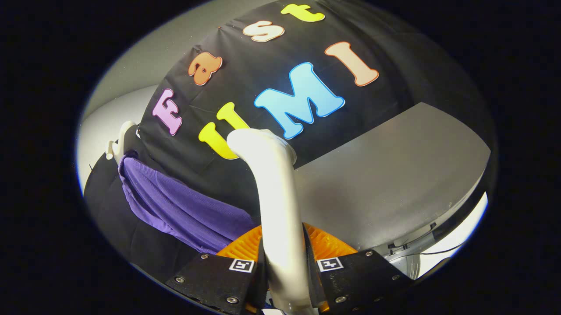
Need depth of the black cloth wall at pixel x=271, y=78 from the camera.
Answer: Approximately 562 millimetres.
Going by depth from the camera, is the grey tabletop at pixel x=394, y=175 the nearer one relative to point x=261, y=256? Write 1 for yes and 0 for no.
Answer: 0
Which is farther away in this picture, point x=235, y=111 or the purple garment at pixel x=184, y=205?
Answer: Point x=235, y=111.
